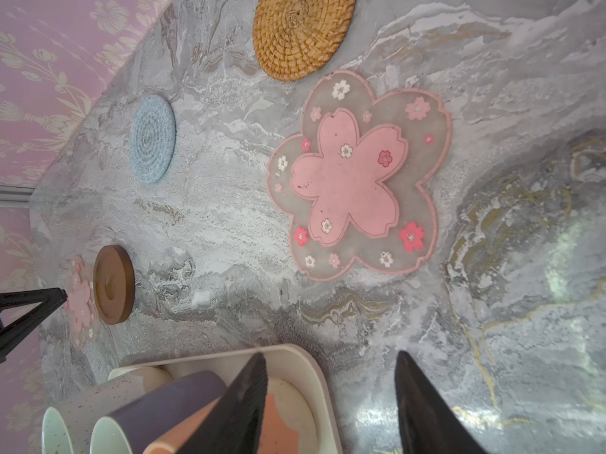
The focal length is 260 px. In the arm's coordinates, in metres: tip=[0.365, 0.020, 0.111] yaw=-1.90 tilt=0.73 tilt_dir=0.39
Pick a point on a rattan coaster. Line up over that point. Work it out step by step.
Rattan coaster: at (300, 29)
Going straight down, the gripper lands at: (396, 306)
Offset right in the image ≈ -0.075 m
Offset up in the image ≈ 0.209 m
Image right, in the arm's axes = (cos(yaw), sin(yaw)) = (cos(-1.90), sin(-1.90)) = (-0.323, -0.946)
Image up, in the arm's axes = (-sin(yaw), cos(yaw)) = (0.946, -0.323)
Move = offset right × image right + offset up × image up = -0.075 × (-0.323, -0.946) + 0.209 × (0.946, -0.323) = (0.222, 0.003) m
Target = tip + move = (0.365, 0.020) + (0.222, 0.003) = (0.587, 0.023) m
Distance to move = √(0.222² + 0.003²) = 0.222 m
Lined up before moving (within 0.02 m)? 0.222 ≥ 0.02, so no
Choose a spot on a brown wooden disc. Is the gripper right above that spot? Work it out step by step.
Brown wooden disc: at (113, 265)
Going straight down, the gripper lands at: (396, 306)
Offset right in the image ≈ -0.413 m
Offset up in the image ≈ 0.006 m
Image right, in the arm's axes = (cos(yaw), sin(yaw)) = (cos(-1.90), sin(-1.90)) = (-0.323, -0.946)
Image up, in the arm's axes = (-sin(yaw), cos(yaw)) = (0.946, -0.323)
Move = offset right × image right + offset up × image up = -0.413 × (-0.323, -0.946) + 0.006 × (0.946, -0.323) = (0.139, 0.389) m
Target = tip + move = (0.365, 0.020) + (0.139, 0.389) = (0.504, 0.409) m
Distance to move = √(0.139² + 0.389²) = 0.413 m
Lined up (within 0.02 m)? 0.413 ≥ 0.02, so no
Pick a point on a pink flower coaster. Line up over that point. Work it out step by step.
Pink flower coaster: at (350, 172)
Going straight down, the gripper lands at: (396, 306)
Offset right in the image ≈ -0.032 m
Offset up in the image ≈ 0.091 m
Image right, in the arm's axes = (cos(yaw), sin(yaw)) = (cos(-1.90), sin(-1.90)) = (-0.323, -0.946)
Image up, in the arm's axes = (-sin(yaw), cos(yaw)) = (0.946, -0.323)
Move = offset right × image right + offset up × image up = -0.032 × (-0.323, -0.946) + 0.091 × (0.946, -0.323) = (0.096, 0.001) m
Target = tip + move = (0.365, 0.020) + (0.096, 0.001) = (0.461, 0.021) m
Distance to move = √(0.096² + 0.001²) = 0.096 m
Lined up before moving (within 0.02 m)? 0.096 ≥ 0.02, so no
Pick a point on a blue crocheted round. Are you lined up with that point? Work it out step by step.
Blue crocheted round: at (153, 123)
Going straight down, the gripper lands at: (396, 306)
Offset right in the image ≈ -0.306 m
Offset up in the image ≈ 0.181 m
Image right, in the arm's axes = (cos(yaw), sin(yaw)) = (cos(-1.90), sin(-1.90)) = (-0.323, -0.946)
Image up, in the arm's axes = (-sin(yaw), cos(yaw)) = (0.946, -0.323)
Move = offset right × image right + offset up × image up = -0.306 × (-0.323, -0.946) + 0.181 × (0.946, -0.323) = (0.270, 0.231) m
Target = tip + move = (0.365, 0.020) + (0.270, 0.231) = (0.635, 0.251) m
Distance to move = √(0.270² + 0.231²) = 0.355 m
Lined up (within 0.02 m)? 0.355 ≥ 0.02, so no
